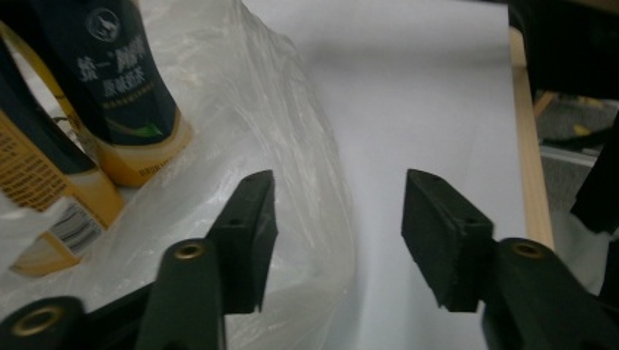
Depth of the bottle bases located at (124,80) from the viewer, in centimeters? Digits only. 15.5
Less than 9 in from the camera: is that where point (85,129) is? Yes
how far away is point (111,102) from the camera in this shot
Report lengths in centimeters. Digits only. 15.7
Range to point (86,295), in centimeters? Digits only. 15.0
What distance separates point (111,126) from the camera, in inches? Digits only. 6.5
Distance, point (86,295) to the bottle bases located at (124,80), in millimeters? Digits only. 105
